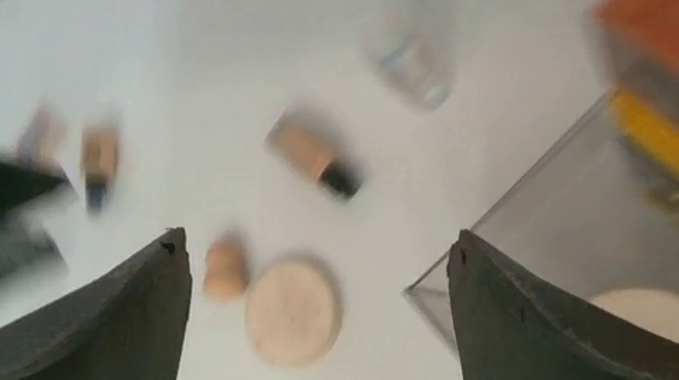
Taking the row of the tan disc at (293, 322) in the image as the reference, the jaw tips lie above it.
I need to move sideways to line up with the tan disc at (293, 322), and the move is 1 inch to the left.
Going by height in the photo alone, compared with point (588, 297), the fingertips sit higher.
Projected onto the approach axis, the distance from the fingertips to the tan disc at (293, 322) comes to 6 inches.
